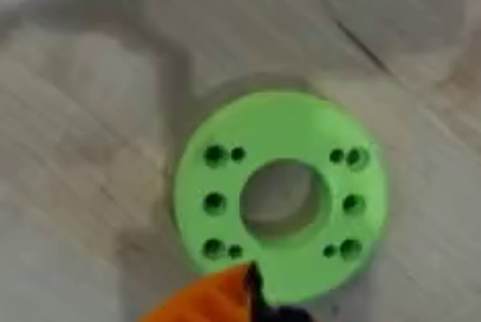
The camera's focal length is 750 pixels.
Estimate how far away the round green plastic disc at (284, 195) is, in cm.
30.6
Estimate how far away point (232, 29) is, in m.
0.294
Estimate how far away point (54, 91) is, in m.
0.291
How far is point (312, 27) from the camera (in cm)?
29.9
